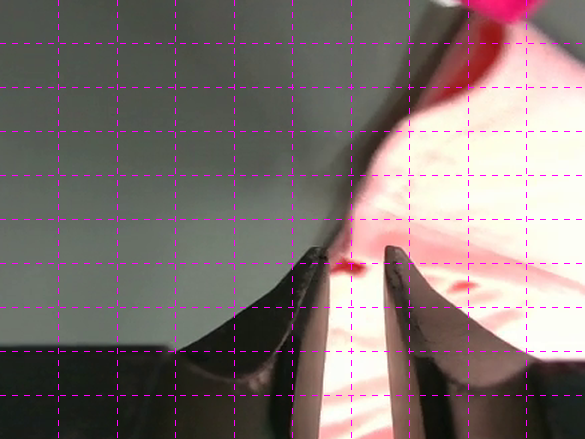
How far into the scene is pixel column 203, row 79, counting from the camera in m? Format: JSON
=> {"estimate_m": 0.137}
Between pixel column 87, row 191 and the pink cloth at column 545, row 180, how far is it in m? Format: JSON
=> {"estimate_m": 0.158}
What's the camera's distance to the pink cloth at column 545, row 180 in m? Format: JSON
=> {"estimate_m": 0.189}
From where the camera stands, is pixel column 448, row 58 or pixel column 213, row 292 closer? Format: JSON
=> {"estimate": "pixel column 448, row 58"}
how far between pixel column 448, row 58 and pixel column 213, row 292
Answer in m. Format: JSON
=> {"estimate_m": 0.109}
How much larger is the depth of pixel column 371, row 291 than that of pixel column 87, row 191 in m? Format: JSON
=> {"estimate_m": 0.049}
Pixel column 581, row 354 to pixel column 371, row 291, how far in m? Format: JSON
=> {"estimate_m": 0.165}
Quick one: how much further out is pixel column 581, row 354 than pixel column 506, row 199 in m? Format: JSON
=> {"estimate_m": 0.092}
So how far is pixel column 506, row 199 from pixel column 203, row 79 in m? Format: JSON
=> {"estimate_m": 0.120}
